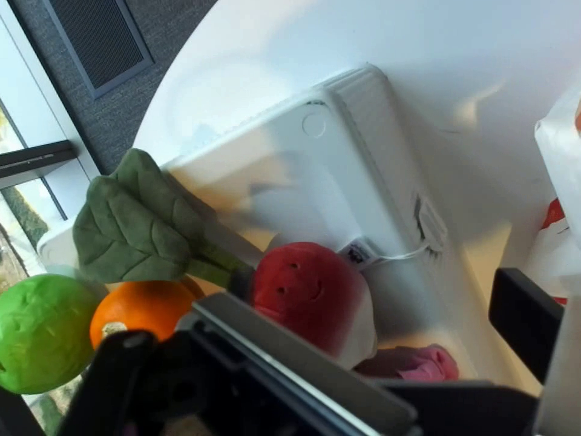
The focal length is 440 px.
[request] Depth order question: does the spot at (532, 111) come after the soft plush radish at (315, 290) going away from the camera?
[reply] Yes.
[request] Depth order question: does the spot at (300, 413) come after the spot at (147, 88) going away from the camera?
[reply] No.
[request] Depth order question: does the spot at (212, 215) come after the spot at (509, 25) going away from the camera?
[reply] No.
